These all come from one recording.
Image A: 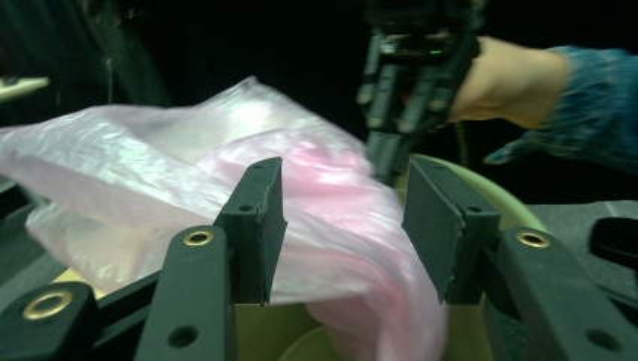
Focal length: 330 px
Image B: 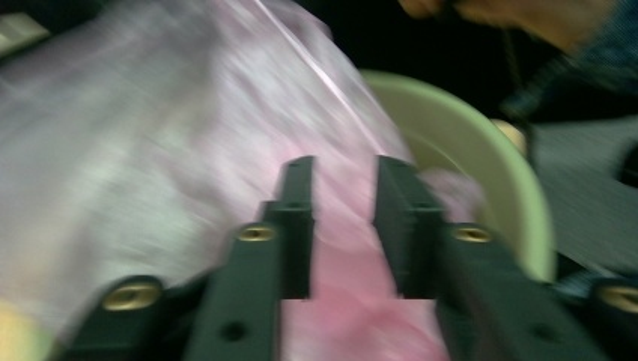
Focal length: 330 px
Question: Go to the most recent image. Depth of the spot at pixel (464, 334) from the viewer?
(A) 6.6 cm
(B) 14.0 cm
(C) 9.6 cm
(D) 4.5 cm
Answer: A

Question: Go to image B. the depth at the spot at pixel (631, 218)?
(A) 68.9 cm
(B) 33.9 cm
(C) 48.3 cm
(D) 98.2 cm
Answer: D

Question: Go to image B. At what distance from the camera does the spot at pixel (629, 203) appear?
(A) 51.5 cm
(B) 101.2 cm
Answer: B

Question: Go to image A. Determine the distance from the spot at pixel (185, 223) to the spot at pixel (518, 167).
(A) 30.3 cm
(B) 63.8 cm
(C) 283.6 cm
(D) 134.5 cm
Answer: D

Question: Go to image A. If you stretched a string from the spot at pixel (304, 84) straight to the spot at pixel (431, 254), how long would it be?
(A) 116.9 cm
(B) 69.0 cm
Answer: A

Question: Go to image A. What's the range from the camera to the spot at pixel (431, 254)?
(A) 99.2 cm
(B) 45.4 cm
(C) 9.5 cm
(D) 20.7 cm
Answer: C

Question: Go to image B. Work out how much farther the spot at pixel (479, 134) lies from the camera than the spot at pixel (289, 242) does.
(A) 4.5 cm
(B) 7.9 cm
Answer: B

